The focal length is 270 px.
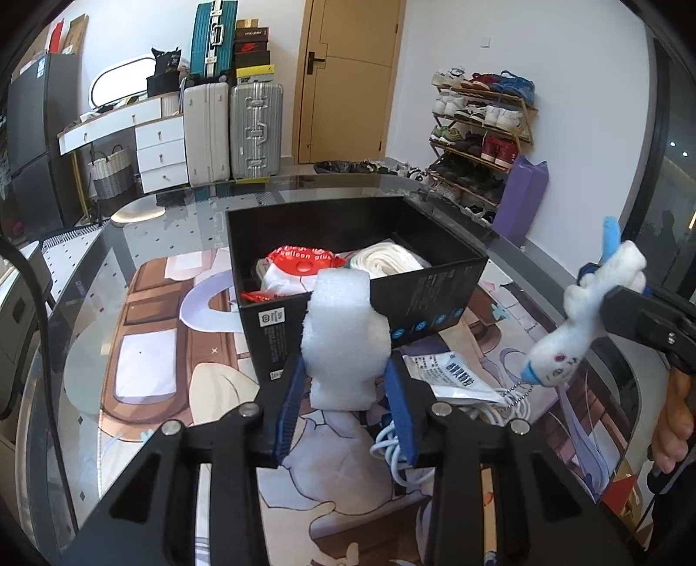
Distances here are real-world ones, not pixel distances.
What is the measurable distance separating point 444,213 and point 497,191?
1.16 metres

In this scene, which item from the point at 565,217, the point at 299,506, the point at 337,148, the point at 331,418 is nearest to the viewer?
the point at 299,506

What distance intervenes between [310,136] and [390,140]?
0.80 metres

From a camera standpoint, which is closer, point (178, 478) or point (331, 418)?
point (178, 478)

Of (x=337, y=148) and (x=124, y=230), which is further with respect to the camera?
(x=337, y=148)

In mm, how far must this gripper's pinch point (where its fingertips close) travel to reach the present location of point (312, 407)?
45

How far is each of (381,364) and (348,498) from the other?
82 millimetres

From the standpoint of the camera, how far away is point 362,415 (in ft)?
0.51

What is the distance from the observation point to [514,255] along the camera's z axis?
370 millimetres

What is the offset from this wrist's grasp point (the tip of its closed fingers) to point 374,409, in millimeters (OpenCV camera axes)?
(19, 43, 30)

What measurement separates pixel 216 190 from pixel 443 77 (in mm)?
1647

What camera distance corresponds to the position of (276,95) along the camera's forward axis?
132.1cm

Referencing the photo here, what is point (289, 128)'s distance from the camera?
76.44 inches

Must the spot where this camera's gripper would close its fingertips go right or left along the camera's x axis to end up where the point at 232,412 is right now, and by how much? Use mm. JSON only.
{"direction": "left", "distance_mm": 36}

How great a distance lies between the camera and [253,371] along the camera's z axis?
172 millimetres

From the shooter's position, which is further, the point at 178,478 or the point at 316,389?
the point at 316,389

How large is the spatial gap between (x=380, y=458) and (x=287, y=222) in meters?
0.19

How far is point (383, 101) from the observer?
6.785 feet

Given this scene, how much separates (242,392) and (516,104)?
1659 millimetres

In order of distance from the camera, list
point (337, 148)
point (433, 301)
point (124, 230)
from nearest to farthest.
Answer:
point (433, 301), point (124, 230), point (337, 148)

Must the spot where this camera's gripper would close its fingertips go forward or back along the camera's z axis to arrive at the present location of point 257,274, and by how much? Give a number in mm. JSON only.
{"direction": "forward", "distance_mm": 78}

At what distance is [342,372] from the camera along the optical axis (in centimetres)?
11.7

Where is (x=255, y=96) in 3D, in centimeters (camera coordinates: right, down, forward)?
(-56.8, -120.7, 127.6)

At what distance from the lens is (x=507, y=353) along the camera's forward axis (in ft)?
0.68

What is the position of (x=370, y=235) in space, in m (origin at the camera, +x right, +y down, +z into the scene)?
(0.025, -0.055, 0.271)

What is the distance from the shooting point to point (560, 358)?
0.314ft

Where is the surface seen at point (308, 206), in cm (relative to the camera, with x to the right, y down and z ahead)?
(-3.3, -7.2, 22.2)
